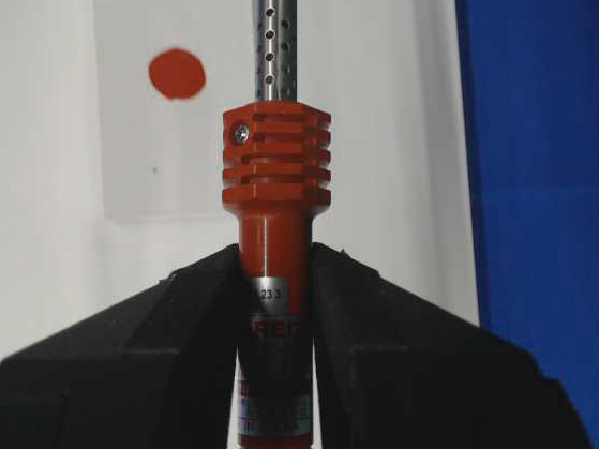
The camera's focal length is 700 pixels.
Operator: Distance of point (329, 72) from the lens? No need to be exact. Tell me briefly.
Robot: Point (329, 72) lies at roughly 0.27 metres from the camera.
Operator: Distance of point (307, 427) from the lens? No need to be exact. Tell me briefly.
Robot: Point (307, 427) lies at roughly 0.14 metres from the camera.
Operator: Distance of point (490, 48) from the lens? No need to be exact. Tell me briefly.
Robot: Point (490, 48) lies at roughly 0.29 metres from the camera.
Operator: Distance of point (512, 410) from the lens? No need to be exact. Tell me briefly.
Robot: Point (512, 410) lies at roughly 0.07 metres from the camera.
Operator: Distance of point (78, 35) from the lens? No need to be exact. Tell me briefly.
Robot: Point (78, 35) lies at roughly 0.25 metres from the camera.
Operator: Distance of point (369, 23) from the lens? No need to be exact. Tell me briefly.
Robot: Point (369, 23) lies at roughly 0.27 metres from the camera.
